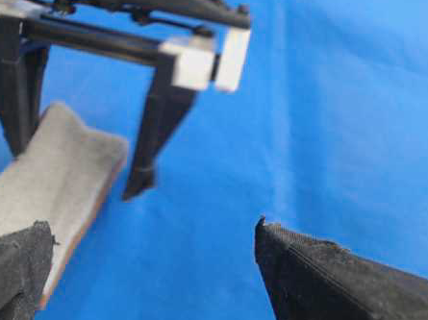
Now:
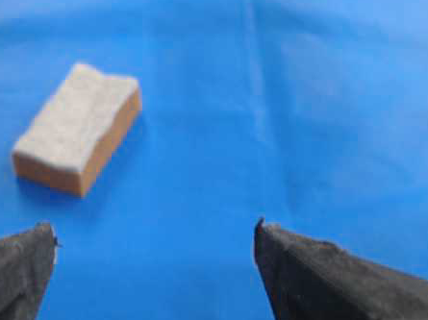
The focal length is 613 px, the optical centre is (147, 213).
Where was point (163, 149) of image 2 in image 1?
[150, 235]
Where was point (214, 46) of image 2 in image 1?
hidden
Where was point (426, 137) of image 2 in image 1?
out of view
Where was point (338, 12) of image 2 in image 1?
[393, 26]
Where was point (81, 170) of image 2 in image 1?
hidden
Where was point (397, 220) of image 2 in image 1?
out of view
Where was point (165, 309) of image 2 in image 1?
out of view
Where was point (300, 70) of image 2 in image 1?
[339, 118]
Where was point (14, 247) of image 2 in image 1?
on the gripper
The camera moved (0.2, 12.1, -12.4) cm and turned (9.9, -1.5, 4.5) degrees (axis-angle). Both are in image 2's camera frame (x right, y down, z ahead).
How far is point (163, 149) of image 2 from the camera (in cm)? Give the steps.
In image 1: (150, 235)
Lens distortion: small
Without the rotation = (150, 235) rotated by (-9.9, 1.5, -4.5) degrees = (172, 342)
Disparity in y = 342 - 149 = 193 px
Pixels from centre = 342 - 213 = 129 px
Depth = (focal length * move down - pixels from centre * move ahead) / disparity = (613 * 12.1 - 129 * (-12.4)) / 193 = (7417.3 - (-1599.6)) / 193 = 9016.9 / 193 = 46.7 cm
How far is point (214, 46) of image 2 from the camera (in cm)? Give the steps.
In image 1: hidden, so can't triangulate
Depth ≈ 55.3 cm
